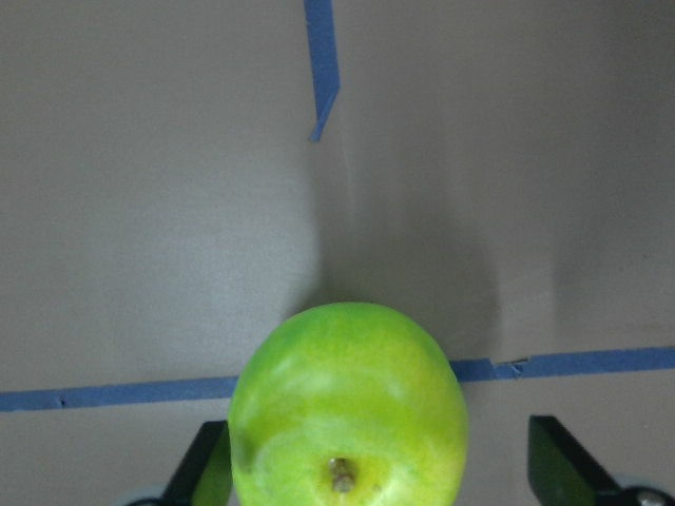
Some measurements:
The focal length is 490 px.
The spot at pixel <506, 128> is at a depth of 179 mm.
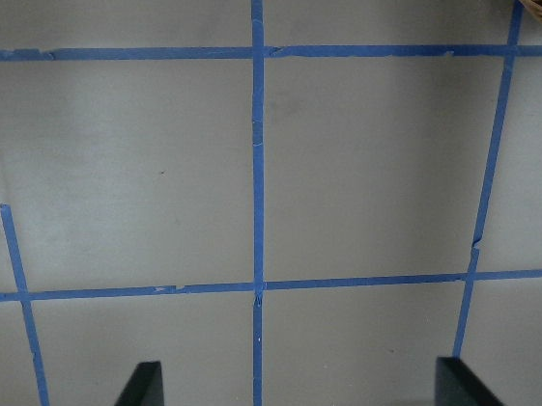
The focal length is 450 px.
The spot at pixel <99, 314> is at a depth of 479 mm.
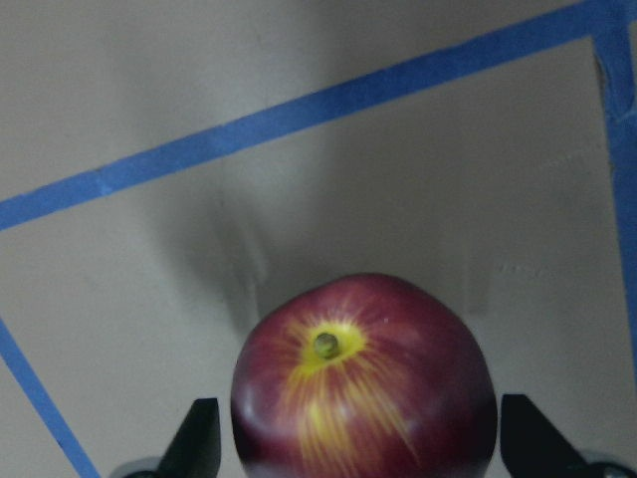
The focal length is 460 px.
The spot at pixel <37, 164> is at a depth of 152 mm.
